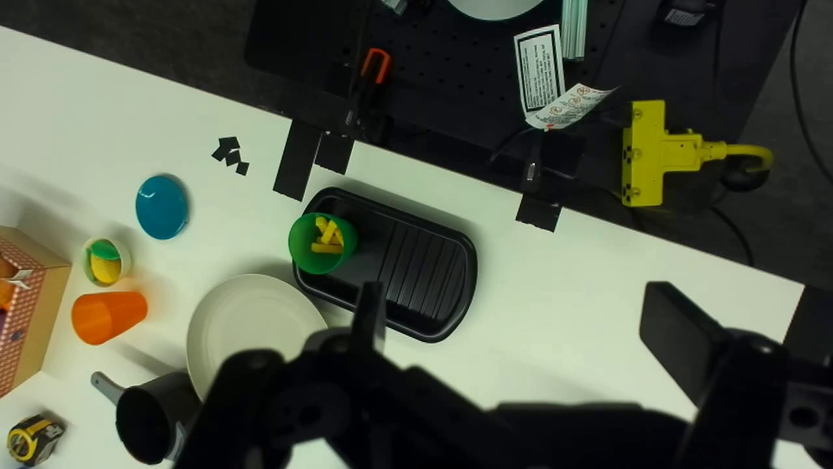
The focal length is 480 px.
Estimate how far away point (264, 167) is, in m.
0.70
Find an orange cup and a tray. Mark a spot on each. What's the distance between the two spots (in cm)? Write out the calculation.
Orange cup: at (107, 317), depth ~ 70.1 cm
Tray: at (427, 268), depth ~ 63.7 cm
Difference in the image plane ~ 47.3 cm
Depth difference = 70.1 - 63.7 = 6.4 cm
Distance = sqrt(difference in the image plane**2 + depth difference**2) = sqrt(47.3**2 + 6.4**2) = 47.7 cm
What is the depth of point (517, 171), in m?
0.62
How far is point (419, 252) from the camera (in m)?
0.64
